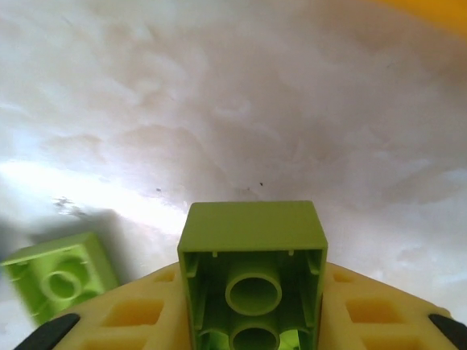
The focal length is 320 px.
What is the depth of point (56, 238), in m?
0.124
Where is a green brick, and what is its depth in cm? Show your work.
Pixel: (254, 257)
Endpoints: (182, 275), (322, 275)
Size in the image = 322 - 182 = 140 px
Actual size ~ 3.1 cm
Depth = focal length * actual size / size in the image = 320 * 3.1 / 140 = 7.1 cm
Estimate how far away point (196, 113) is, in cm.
11.1
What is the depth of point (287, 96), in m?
0.110
